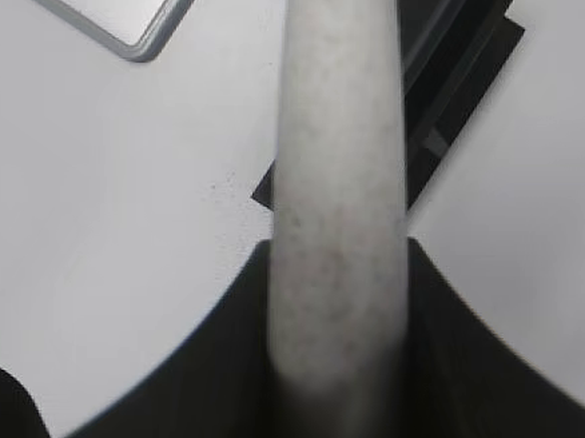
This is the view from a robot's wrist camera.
real distance pixel (371, 342) to pixel (565, 245):
0.302 m
depth offset pixel (43, 285) relative to pixel (294, 184):
0.300 m
depth to pixel (58, 183):
0.381 m
farther of pixel (518, 179) and pixel (371, 342):
pixel (518, 179)
pixel (518, 179) distance from pixel (43, 285):
0.274 m
direct distance pixel (294, 184)–pixel (58, 183):
0.317 m
pixel (518, 321) depth (from camera):
0.369 m
depth to pixel (565, 245):
0.358 m
